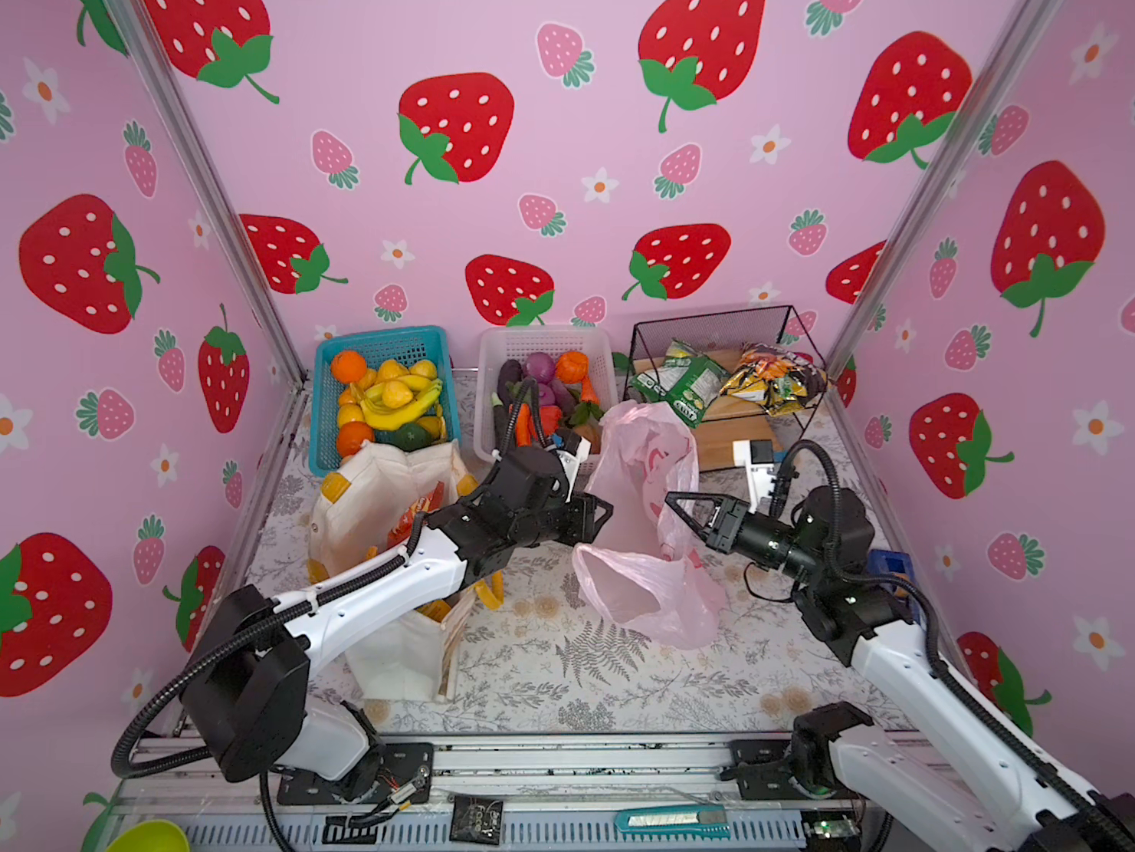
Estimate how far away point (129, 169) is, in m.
0.77
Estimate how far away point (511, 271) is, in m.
1.09
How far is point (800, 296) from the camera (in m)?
1.14
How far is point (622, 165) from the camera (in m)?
0.94
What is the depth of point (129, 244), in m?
0.77
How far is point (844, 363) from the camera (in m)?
1.24
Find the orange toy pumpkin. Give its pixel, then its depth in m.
(572, 366), 1.167 m
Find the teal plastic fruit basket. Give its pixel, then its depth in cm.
(411, 345), 120.7 cm
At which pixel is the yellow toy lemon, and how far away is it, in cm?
(396, 395), 108.5 cm
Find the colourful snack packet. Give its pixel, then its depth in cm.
(781, 380), 92.3 cm
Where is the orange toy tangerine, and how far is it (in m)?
(349, 366), 1.148 m
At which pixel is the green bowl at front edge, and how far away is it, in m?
(151, 830), 0.673 m
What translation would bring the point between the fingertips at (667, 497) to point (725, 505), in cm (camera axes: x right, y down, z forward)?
5.8, 0.4, -5.3
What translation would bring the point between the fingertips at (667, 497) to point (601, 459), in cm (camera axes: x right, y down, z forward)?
-8.5, -4.8, 2.7
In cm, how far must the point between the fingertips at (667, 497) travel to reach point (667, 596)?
14.5
